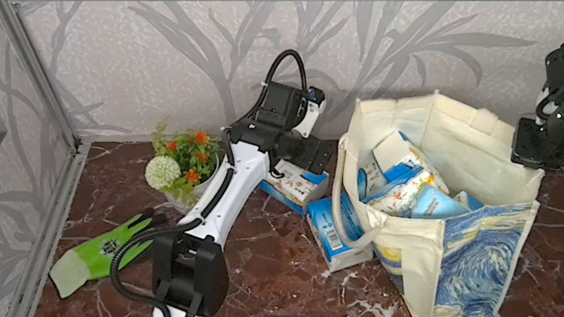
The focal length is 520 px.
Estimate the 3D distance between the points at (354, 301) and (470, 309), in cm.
20.8
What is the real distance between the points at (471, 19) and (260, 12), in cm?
42.6
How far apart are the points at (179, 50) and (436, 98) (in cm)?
54.3
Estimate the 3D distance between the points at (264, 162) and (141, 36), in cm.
46.6
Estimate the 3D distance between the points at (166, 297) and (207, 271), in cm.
8.4
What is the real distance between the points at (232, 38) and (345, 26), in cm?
23.3
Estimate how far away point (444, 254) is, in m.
0.78
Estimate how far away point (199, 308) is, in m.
0.70
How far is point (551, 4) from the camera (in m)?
1.01
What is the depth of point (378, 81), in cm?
116.0
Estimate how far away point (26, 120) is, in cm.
109.6
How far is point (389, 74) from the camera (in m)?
1.15
